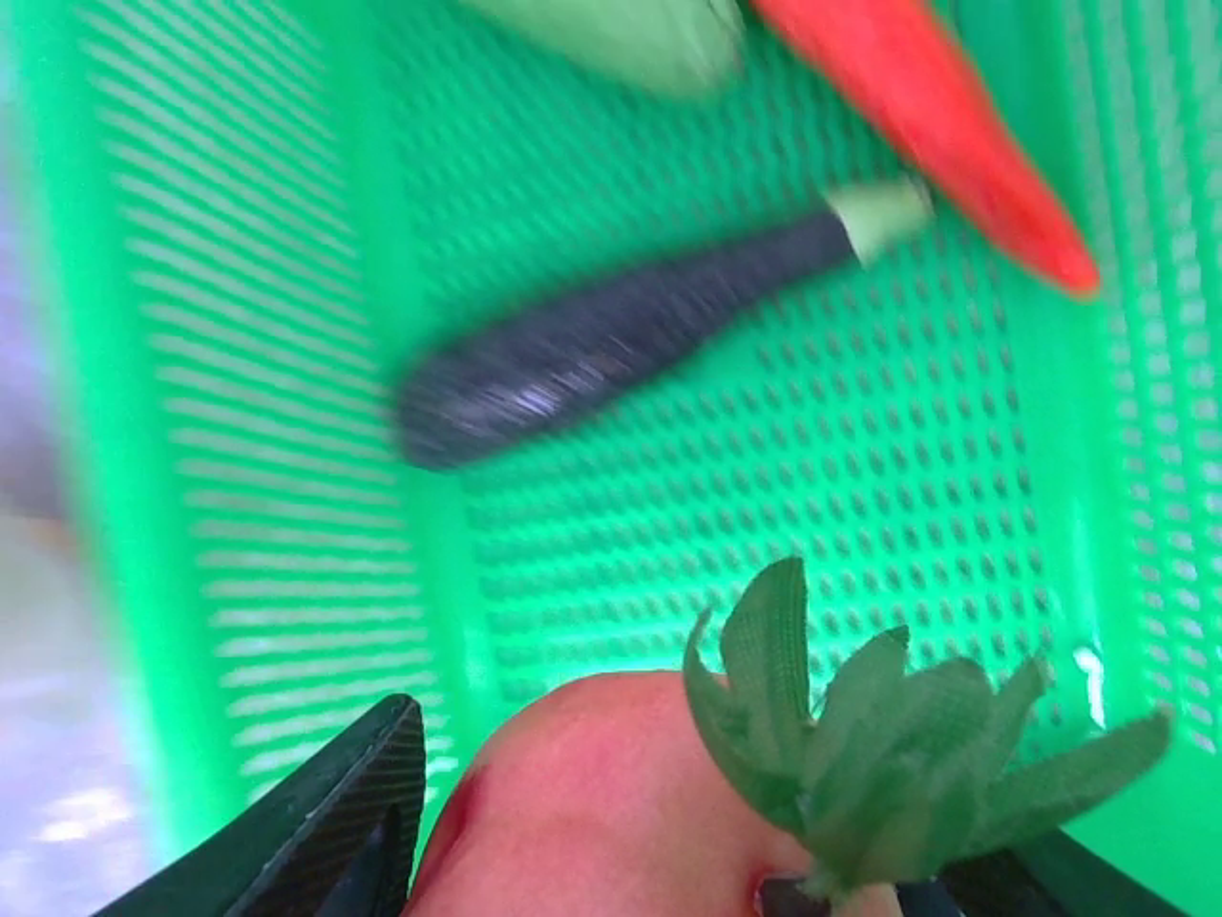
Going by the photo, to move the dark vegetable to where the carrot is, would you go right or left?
Right.
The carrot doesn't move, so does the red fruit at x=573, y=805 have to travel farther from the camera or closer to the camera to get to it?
Farther.
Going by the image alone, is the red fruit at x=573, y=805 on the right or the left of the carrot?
Left.
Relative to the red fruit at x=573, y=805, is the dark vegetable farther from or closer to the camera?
Farther.
